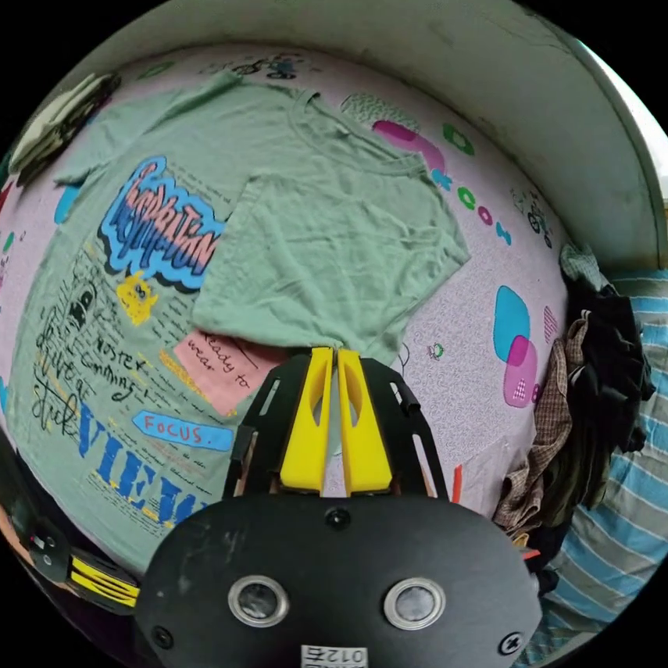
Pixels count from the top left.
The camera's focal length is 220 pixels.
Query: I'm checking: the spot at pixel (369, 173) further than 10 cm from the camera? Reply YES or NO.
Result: YES.
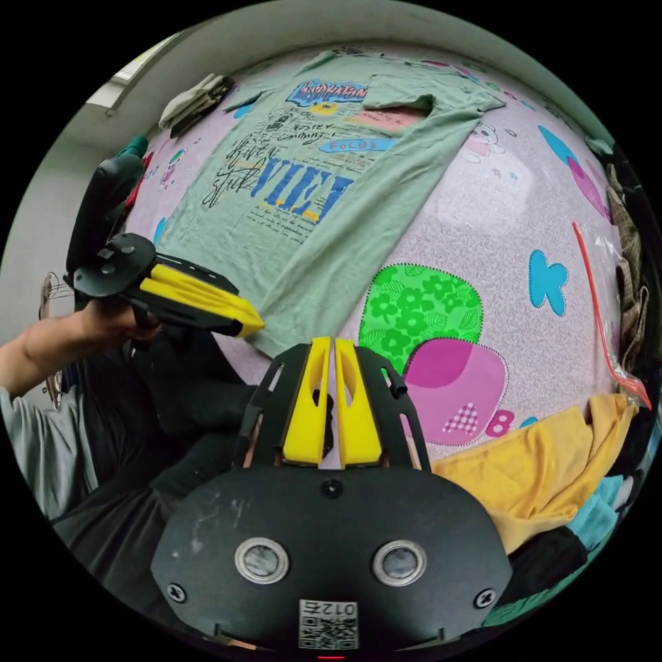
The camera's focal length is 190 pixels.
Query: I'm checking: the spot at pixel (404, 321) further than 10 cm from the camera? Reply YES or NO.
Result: YES.
